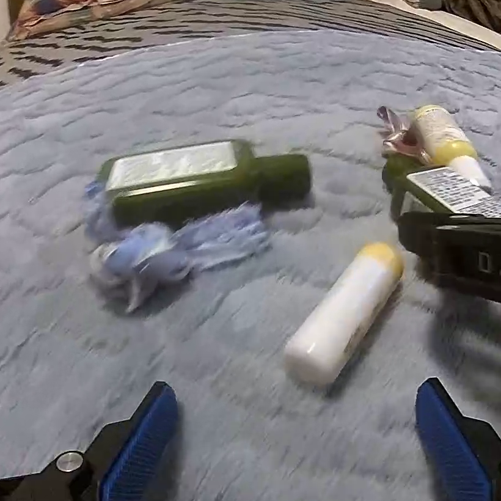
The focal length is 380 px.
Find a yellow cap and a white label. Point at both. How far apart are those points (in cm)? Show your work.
Yellow cap: at (378, 250), depth ≈ 14.6 cm
White label: at (205, 159), depth ≈ 16.5 cm
Gap across the image ≈ 8.7 cm
Depth gap = 16.5 − 14.6 = 1.9 cm
Distance = √(gap across the image² + depth gap²) = √(8.7² + 1.9²) = 8.9 cm
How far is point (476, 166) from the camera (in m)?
0.181
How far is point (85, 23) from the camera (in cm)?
83.8
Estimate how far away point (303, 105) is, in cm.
27.6
